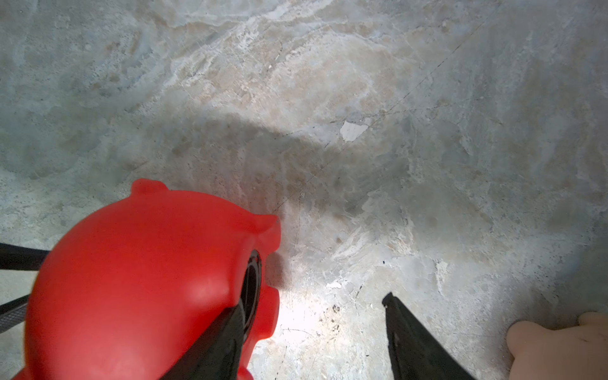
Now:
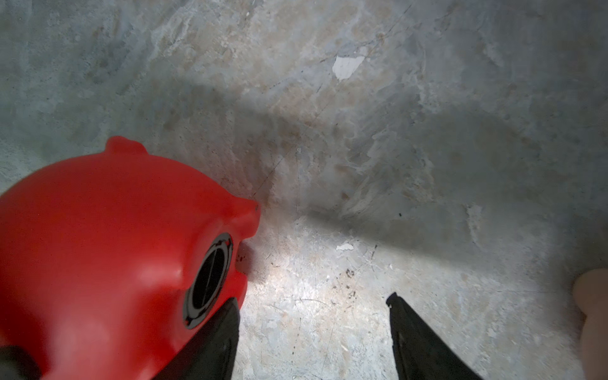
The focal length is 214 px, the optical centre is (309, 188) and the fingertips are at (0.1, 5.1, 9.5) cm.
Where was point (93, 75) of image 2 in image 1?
[100, 87]
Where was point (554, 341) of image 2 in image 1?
[490, 376]
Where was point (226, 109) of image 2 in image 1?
[239, 146]
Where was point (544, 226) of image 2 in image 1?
[491, 284]
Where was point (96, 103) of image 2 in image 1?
[99, 115]
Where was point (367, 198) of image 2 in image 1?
[357, 245]
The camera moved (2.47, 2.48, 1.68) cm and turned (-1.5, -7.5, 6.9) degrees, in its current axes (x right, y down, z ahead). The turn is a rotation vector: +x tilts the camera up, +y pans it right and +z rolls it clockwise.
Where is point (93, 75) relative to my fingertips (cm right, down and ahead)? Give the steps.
Match in image 1: (100, 87)
Lens distortion: small
Corrected for the turn = (100, 87) rotated by (1.5, 7.5, -6.9) degrees = (138, 113)
Shift in x = 138 − 93 = 45 px
Pixels from centre = 138 − 309 = -171 px
Depth = (focal length × move right − pixels from centre × move ahead) / shift = (214 × 2.47 − (-171) × 1.68) / 45 = (528.58 − (-287.28)) / 45 = 815.86 / 45 = 18.1 cm
Right of the camera ≈ -18.4 cm
Down from the camera ≈ -8.9 cm
Offset = (right, down, depth) − fingertips = (-18.4, -8.9, 18.1) − (0.1, 5.1, 9.5) = (-18.5, -14.0, 8.6) cm
Between the fingers? no
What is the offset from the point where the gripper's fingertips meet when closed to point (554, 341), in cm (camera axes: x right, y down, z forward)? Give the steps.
Match in image 1: (490, 376)
Lens distortion: small, but non-square pixels can throw off triangulation
Estimated depth ≈ 13.0 cm
Right of the camera ≈ 15.0 cm
Down from the camera ≈ 8.8 cm
Offset = (right, down, depth) − fingertips = (15.0, 8.8, 13.0) − (0.1, 5.1, 9.5) = (14.9, 3.7, 3.5) cm
Between the fingers? no
